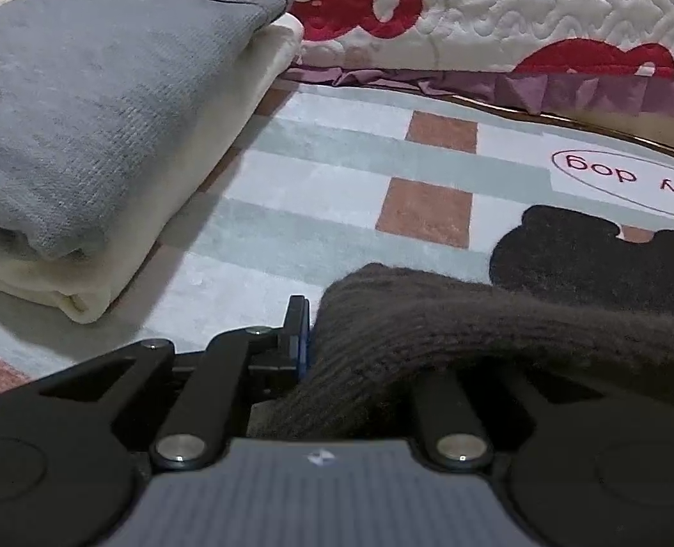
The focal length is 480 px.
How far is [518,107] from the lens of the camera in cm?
48.5

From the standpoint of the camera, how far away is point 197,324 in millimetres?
275

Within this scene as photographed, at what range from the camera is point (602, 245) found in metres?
0.337

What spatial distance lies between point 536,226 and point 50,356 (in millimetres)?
350

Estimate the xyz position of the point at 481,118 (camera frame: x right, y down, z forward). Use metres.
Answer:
(0.151, -0.157, 0.465)

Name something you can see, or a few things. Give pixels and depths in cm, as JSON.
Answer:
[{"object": "checked bed sheet", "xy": [345, 186], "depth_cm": 37.6}, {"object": "cream garment", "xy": [160, 219], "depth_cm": 29.8}, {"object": "dark brown knit sweater", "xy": [536, 340], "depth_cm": 9.3}, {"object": "grey sweater", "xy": [56, 103], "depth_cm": 21.3}]

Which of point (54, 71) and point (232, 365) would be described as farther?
point (54, 71)

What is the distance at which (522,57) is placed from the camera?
0.445 m

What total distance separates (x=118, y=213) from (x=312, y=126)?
25.2 cm

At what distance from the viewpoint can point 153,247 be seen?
31.6 cm

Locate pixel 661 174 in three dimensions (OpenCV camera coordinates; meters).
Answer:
(0.343, -0.092, 0.416)

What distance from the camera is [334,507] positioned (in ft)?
0.181

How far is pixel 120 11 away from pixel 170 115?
135 millimetres

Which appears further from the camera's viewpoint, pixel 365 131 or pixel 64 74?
pixel 365 131

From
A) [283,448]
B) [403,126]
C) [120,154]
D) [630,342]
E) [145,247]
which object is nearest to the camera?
[283,448]

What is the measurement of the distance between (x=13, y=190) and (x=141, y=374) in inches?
6.33

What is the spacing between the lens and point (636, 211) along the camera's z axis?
1.214ft

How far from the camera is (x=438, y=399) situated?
0.080 metres
